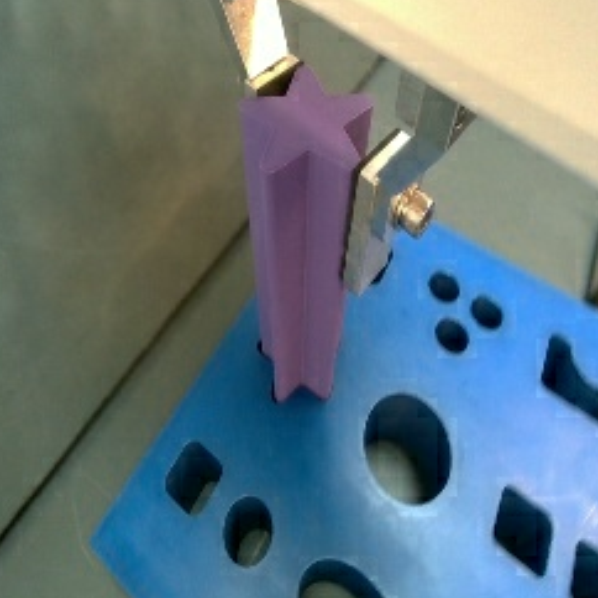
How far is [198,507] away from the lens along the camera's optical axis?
8.40 inches

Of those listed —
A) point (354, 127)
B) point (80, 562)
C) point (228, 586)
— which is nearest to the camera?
point (354, 127)

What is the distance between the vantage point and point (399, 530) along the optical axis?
0.584 feet

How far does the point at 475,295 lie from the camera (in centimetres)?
23.9

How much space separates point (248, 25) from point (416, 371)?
0.510 feet

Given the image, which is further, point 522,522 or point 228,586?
point 522,522

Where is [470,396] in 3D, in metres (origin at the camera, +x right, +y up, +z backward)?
(0.092, -0.039, -0.208)

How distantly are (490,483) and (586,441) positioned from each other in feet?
0.18

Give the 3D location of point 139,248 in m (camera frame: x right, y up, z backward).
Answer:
(-0.110, 0.026, -0.265)

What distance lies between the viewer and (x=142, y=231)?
26.5 cm

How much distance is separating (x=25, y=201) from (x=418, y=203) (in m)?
0.22

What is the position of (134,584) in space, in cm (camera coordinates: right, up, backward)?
(-7.3, -9.5, -16.8)

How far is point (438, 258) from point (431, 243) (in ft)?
0.03

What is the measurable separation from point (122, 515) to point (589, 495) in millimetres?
223

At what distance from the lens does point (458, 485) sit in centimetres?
18.7

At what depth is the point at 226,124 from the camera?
309 millimetres

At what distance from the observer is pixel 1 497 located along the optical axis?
0.22 metres

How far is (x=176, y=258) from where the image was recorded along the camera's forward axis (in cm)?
28.9

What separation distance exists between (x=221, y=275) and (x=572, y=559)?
0.26 meters

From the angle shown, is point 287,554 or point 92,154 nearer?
point 287,554

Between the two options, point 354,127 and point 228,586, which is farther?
point 228,586

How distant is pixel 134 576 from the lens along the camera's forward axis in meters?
0.17

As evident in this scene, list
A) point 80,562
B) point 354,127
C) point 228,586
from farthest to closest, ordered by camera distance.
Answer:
1. point 80,562
2. point 228,586
3. point 354,127
